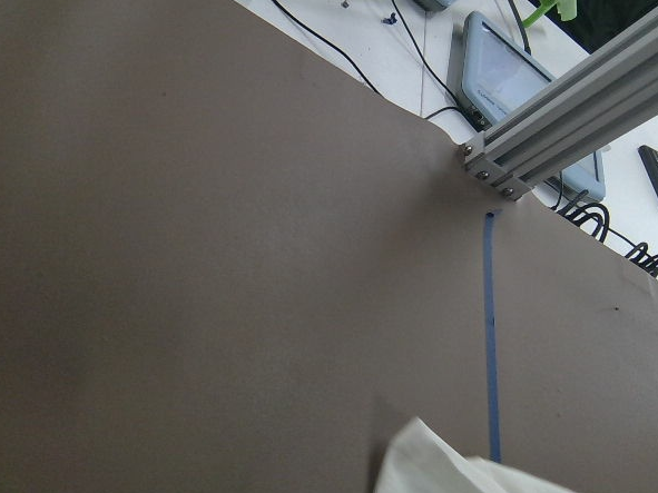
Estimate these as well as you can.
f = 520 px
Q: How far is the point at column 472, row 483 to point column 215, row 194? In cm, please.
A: approx. 23.5 centimeters
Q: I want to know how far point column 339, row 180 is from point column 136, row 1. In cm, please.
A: approx. 17.3 centimeters
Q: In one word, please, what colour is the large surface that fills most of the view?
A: Brown
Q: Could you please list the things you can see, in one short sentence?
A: I can see a metal beam, a strip of tape, black cables, a pale framed device, a bit of green and some white material on and around a brown surface.
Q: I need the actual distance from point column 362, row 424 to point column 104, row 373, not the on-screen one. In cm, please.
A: approx. 14.1 centimeters
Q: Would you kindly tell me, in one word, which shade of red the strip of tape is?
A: Blue
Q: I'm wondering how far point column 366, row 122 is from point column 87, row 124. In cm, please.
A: approx. 21.2 centimeters
